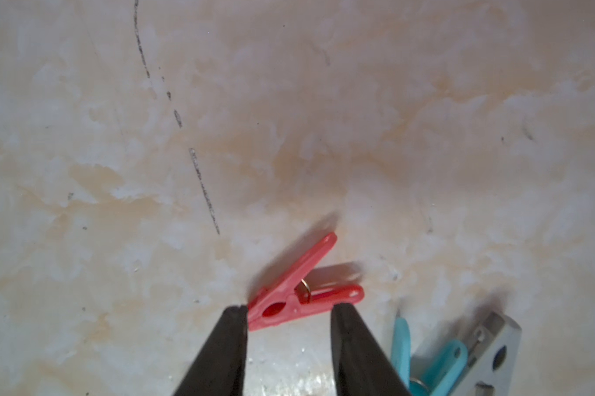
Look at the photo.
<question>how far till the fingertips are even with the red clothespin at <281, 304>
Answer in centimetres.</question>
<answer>Approximately 3.6 centimeters.</answer>
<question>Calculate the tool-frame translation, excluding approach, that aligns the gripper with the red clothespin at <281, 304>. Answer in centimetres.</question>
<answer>0.7 centimeters left and 3.3 centimeters down.</answer>
